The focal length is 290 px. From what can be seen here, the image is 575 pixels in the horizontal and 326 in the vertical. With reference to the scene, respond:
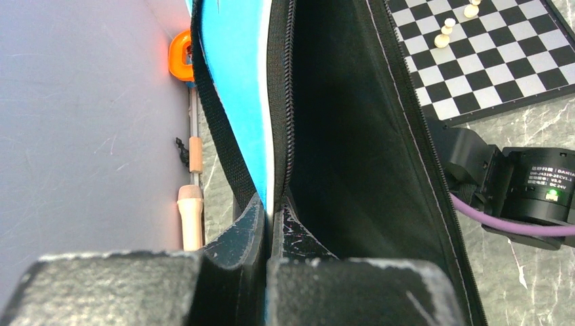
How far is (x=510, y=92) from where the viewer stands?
0.497 metres

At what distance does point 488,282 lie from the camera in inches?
17.35

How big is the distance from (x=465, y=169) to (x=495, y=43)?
429 millimetres

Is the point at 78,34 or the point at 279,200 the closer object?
the point at 279,200

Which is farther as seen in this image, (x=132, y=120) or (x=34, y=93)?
(x=132, y=120)

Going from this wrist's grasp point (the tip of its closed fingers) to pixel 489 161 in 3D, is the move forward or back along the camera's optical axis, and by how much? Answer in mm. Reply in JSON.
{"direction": "forward", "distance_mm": 112}

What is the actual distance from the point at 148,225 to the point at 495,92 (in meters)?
0.625

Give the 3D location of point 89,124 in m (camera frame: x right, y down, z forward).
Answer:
(-0.260, -0.053, 0.383)

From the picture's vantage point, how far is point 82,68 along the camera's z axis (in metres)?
0.389

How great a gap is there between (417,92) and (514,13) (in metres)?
0.238

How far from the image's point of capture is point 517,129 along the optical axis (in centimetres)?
49.8

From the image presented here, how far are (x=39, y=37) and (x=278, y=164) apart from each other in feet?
1.251

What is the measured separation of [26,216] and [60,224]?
37 millimetres

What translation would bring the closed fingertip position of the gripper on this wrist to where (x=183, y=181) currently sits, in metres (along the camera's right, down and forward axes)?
(-0.206, 0.017, 0.452)

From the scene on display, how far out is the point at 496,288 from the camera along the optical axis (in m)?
0.437

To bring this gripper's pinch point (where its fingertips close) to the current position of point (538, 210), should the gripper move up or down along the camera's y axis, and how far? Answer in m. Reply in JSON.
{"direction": "down", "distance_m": 0.020}

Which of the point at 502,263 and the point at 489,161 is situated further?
the point at 502,263

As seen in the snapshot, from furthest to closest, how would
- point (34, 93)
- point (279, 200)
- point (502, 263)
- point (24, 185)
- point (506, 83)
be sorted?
point (506, 83)
point (502, 263)
point (34, 93)
point (24, 185)
point (279, 200)

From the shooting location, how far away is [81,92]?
38.0cm

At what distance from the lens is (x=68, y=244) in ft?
1.053

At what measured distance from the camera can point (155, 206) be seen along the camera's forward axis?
1.626ft

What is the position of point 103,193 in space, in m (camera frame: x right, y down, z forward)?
(-0.244, 0.038, 0.386)

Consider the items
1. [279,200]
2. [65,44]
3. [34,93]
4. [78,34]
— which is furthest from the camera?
[78,34]

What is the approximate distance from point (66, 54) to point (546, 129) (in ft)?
2.401

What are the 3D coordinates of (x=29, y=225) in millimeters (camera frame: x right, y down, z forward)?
(-252, 59, 284)

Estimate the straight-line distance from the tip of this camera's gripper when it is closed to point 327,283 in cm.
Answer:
11.8

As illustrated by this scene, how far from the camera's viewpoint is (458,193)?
278mm
